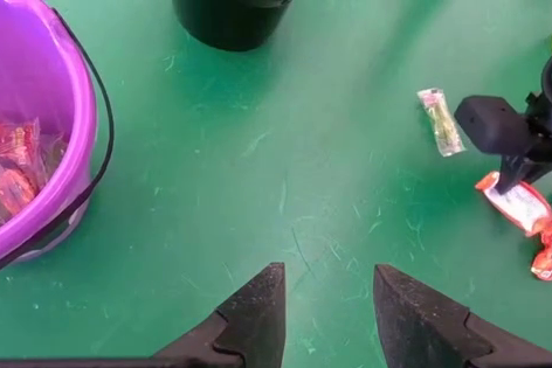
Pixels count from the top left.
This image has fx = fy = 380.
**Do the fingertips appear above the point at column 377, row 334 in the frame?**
yes

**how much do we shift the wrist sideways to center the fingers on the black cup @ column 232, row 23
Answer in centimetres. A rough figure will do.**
left by 7 cm

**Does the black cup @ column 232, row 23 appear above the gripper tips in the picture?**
yes

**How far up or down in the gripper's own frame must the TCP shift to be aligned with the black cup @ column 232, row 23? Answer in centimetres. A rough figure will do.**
up by 10 cm

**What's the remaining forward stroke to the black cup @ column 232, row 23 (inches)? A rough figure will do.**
11 in

